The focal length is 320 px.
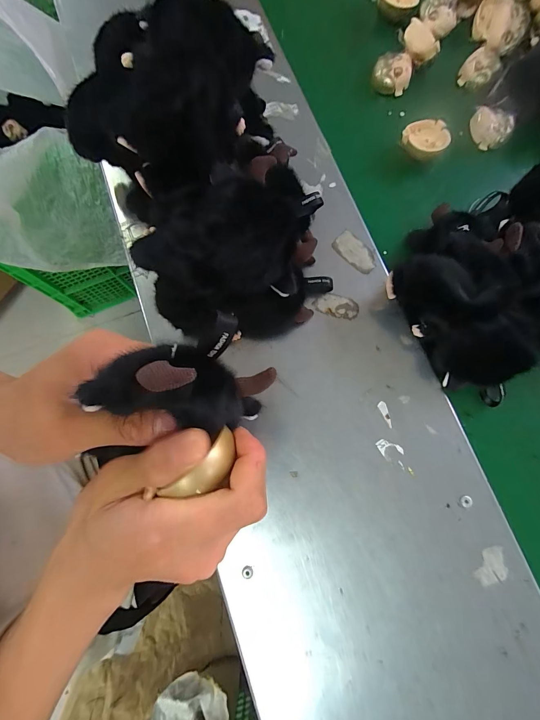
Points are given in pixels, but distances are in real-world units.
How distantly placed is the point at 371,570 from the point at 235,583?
110mm

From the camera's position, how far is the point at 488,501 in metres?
0.270

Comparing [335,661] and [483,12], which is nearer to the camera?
[335,661]

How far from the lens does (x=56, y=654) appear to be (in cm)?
20.3

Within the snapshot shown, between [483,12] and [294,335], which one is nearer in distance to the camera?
[294,335]

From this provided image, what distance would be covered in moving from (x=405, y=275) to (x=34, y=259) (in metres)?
0.585

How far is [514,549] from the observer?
261mm

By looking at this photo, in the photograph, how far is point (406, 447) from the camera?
281 millimetres

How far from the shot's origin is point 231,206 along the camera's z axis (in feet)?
0.738

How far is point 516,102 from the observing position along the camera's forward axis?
1.191 ft

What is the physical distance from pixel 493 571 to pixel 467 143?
0.445 metres

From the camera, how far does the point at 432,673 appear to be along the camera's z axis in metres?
0.240

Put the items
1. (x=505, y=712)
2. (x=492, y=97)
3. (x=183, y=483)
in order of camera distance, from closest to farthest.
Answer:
(x=183, y=483) → (x=505, y=712) → (x=492, y=97)

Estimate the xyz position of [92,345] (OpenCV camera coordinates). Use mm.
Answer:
(-97, -8, 174)

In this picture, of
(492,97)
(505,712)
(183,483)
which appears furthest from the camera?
(492,97)

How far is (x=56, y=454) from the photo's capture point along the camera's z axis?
168mm

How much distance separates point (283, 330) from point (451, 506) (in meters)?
0.208

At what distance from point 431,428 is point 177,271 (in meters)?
0.249

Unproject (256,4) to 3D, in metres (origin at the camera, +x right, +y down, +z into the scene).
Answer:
(-0.016, -0.420, 0.378)

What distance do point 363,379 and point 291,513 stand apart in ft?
0.437

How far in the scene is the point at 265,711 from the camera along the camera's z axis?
0.236 metres

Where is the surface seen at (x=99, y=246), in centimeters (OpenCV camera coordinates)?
(-32.7, -21.7, 61.1)

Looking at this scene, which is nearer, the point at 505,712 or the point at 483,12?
the point at 505,712
